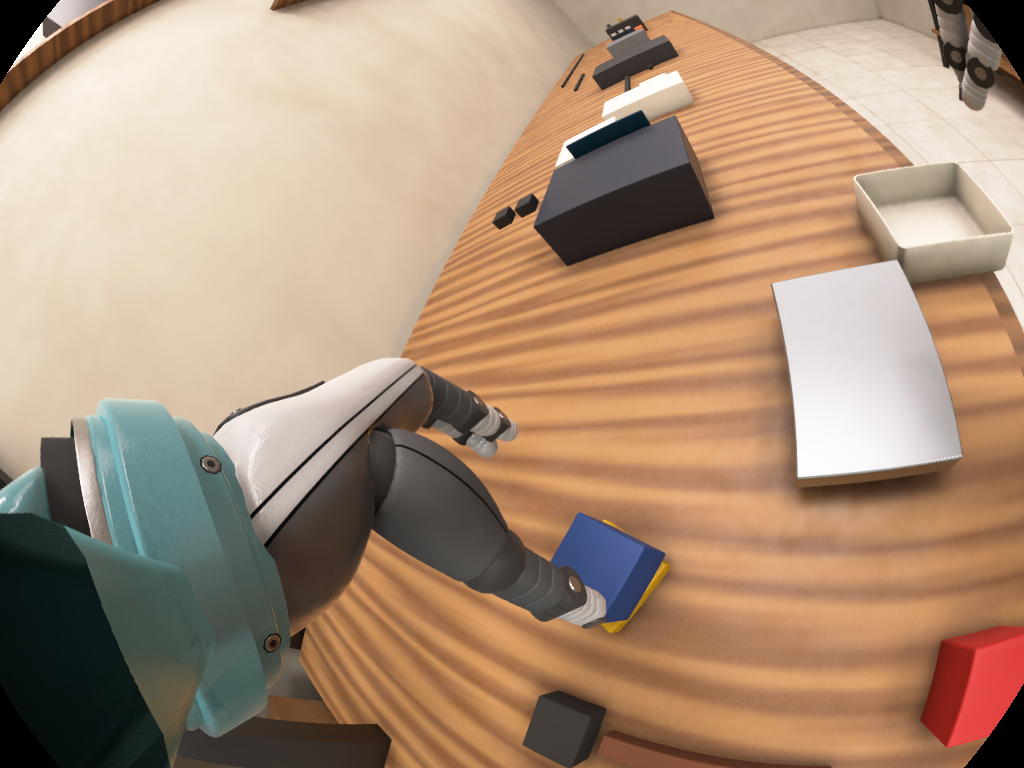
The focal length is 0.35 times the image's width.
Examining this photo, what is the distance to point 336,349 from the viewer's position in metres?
0.74

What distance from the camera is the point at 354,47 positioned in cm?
76.6

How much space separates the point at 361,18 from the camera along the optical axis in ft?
2.54

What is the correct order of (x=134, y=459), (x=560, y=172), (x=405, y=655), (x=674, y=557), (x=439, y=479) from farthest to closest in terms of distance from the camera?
(x=560, y=172), (x=405, y=655), (x=674, y=557), (x=439, y=479), (x=134, y=459)

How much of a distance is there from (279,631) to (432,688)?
15.95 inches

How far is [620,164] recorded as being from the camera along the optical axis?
16.42 inches

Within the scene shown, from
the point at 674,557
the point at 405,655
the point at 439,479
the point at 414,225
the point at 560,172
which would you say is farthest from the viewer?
the point at 414,225

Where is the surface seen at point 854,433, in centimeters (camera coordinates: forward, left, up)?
(15.2, -21.8, -3.2)

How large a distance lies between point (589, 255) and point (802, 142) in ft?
1.31

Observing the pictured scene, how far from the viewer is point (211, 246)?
523mm

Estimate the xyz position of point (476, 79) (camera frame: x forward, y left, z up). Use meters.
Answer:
(1.226, 0.164, 1.407)

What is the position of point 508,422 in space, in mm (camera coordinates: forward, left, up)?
(196, 2, -21)

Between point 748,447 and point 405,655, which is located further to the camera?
point 405,655

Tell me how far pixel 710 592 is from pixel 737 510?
6.6 centimetres

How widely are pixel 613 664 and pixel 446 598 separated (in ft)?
0.71

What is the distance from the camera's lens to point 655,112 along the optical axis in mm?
609

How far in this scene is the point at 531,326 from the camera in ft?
1.70

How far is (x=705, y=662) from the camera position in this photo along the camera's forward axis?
17.5 centimetres

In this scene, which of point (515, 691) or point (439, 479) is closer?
point (439, 479)

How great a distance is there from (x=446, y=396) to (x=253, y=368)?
2.182ft

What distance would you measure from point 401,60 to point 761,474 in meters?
1.60

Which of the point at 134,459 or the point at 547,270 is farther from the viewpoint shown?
the point at 547,270

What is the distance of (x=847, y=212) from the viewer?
0.785 feet
